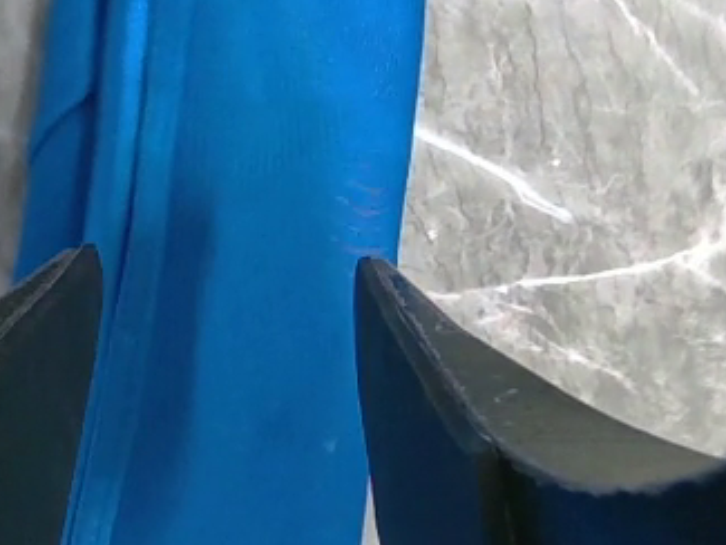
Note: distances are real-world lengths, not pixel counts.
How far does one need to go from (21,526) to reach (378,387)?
0.051m

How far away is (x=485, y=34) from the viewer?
0.237 meters

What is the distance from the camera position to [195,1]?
180mm

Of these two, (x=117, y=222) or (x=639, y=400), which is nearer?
(x=117, y=222)

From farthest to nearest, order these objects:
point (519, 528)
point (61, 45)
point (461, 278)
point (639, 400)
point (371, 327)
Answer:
point (639, 400) → point (461, 278) → point (61, 45) → point (371, 327) → point (519, 528)

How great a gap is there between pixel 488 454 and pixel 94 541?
13.4 centimetres

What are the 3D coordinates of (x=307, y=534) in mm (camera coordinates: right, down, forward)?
(-13, 58, 203)

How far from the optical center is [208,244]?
7.47 inches

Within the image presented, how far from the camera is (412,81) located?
0.694 ft

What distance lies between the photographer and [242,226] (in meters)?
0.192

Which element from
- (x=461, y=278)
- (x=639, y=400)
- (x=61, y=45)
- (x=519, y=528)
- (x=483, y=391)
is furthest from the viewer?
(x=639, y=400)

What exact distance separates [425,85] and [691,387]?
0.118 m

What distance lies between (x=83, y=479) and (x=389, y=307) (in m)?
0.092

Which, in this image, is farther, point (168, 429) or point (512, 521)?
point (168, 429)

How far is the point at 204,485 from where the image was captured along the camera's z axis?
19.3 cm

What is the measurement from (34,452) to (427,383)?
0.167 ft

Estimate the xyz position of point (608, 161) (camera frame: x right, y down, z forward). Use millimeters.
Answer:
(69, -32, 255)

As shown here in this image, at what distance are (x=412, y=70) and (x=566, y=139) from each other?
0.059 metres

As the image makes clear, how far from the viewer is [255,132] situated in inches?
7.55

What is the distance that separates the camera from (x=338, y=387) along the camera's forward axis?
0.671 ft

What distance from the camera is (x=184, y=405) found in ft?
0.625

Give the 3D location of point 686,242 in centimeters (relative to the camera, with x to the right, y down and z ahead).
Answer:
(9.4, -0.9, 26.7)

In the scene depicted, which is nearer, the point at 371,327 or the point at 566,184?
the point at 371,327
